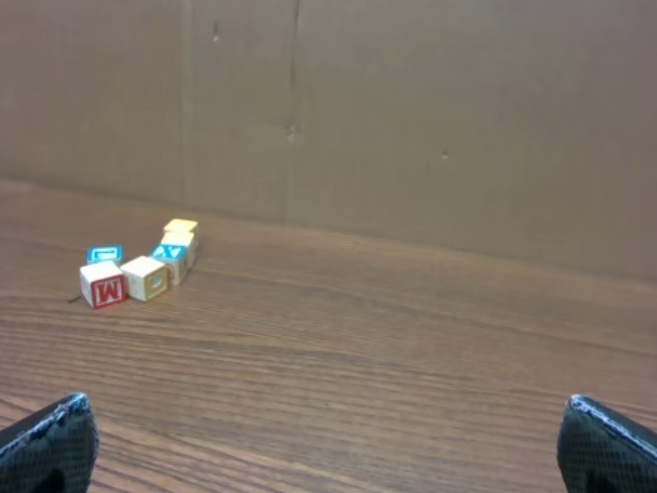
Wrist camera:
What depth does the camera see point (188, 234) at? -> 0.52m
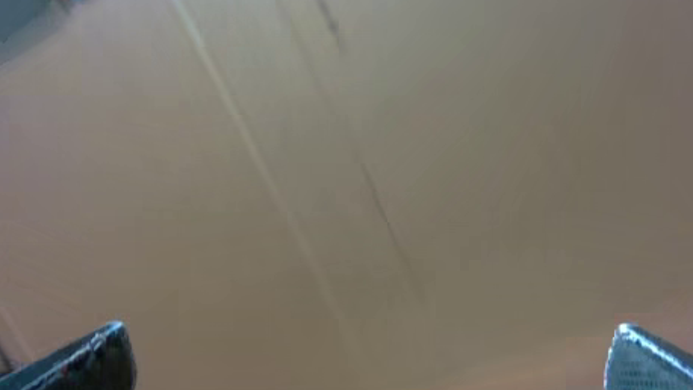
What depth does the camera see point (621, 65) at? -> 0.57m
